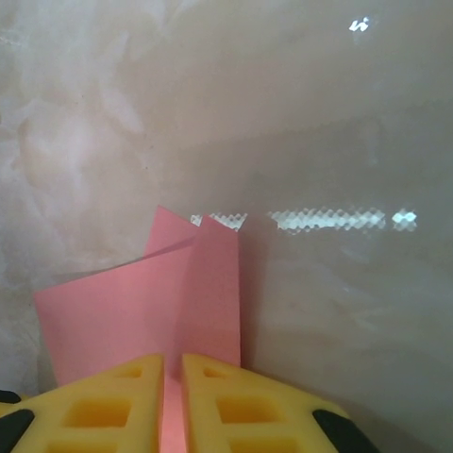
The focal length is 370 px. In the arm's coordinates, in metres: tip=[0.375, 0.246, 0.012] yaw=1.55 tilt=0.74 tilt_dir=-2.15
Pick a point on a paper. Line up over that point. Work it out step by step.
Paper: pixel (135, 311)
Going straight down, the gripper lands at: (178, 368)
Offset right in the picture ~ -0.014 m
Offset up in the picture ~ 0.012 m
Picture right, in the arm's axes = (cos(yaw), sin(yaw)) = (cos(1.55), sin(1.55)) = (0.021, 1.000)
Picture up, in the arm's axes = (-sin(yaw), cos(yaw)) = (-1.000, 0.021)
Move = offset right * picture right + offset up * picture up = -0.014 * (0.021, 1.000) + 0.012 * (-1.000, 0.021) = (-0.012, -0.014) m
Goal = tip + move = (0.375, 0.246) + (-0.012, -0.014) = (0.363, 0.232) m
Distance to move = sqrt((-0.012)**2 + (-0.014)**2) = 0.018 m
Already lined up (within 0.02 m)? 0.018 < 0.02, so yes
